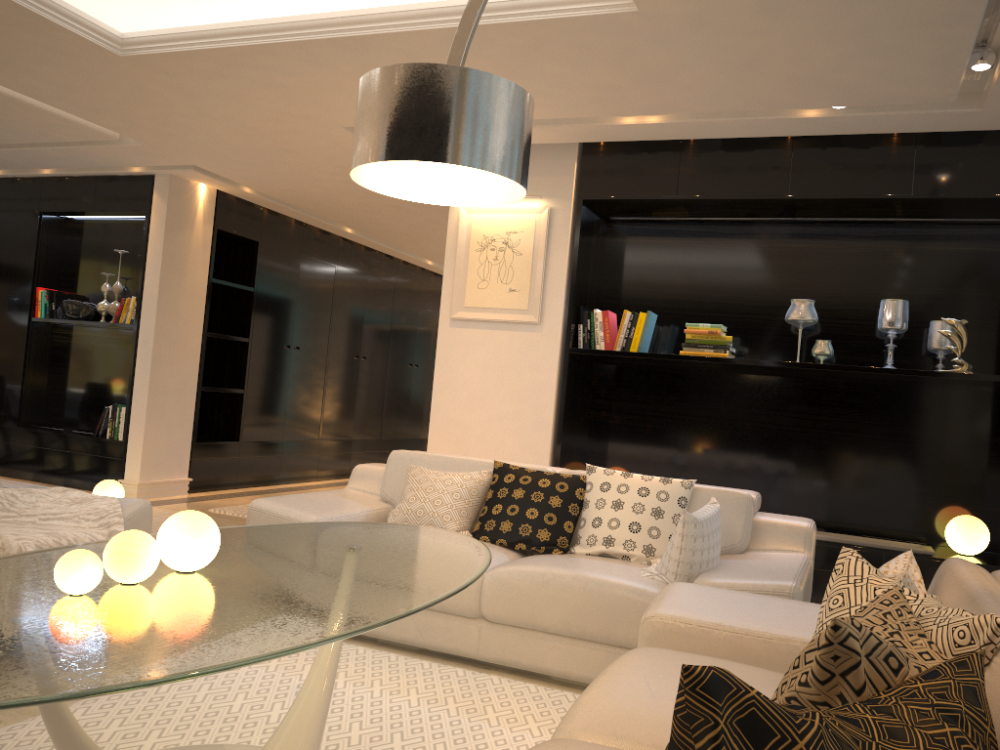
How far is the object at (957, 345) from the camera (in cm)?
459.1
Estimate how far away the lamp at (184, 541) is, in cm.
204.6
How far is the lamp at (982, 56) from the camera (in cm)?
374.7
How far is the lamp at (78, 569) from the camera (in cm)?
175.7
